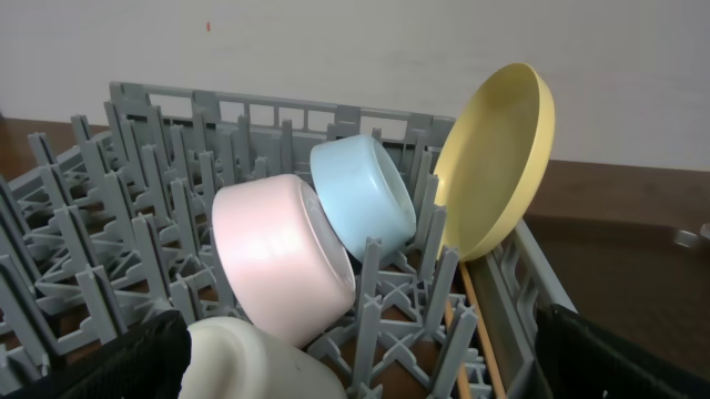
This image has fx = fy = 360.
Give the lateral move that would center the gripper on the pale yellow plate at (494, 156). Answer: right 0.126 metres
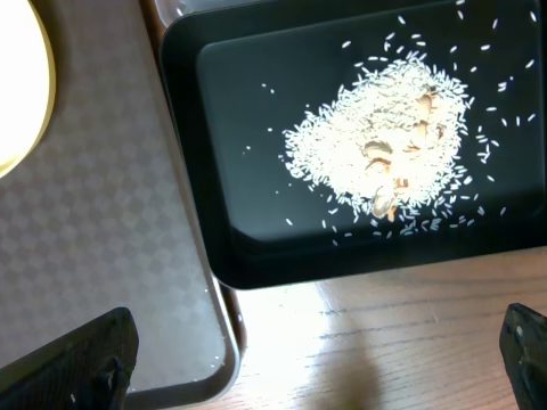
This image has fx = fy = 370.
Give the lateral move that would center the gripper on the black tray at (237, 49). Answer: left 0.055 metres
